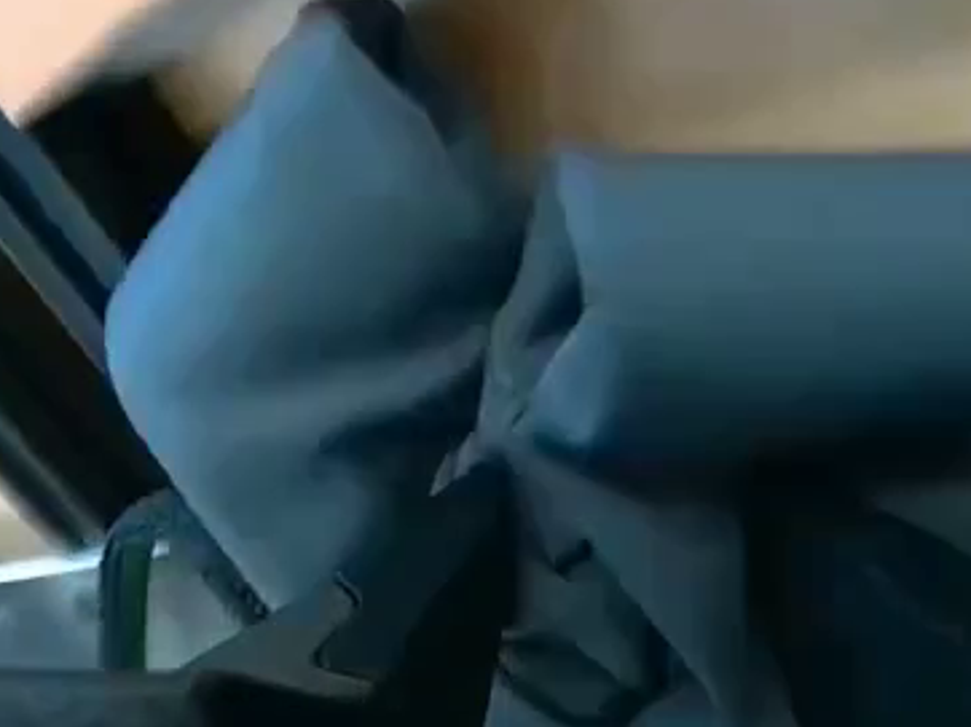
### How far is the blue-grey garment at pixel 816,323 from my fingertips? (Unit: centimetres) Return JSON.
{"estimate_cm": 4.0}

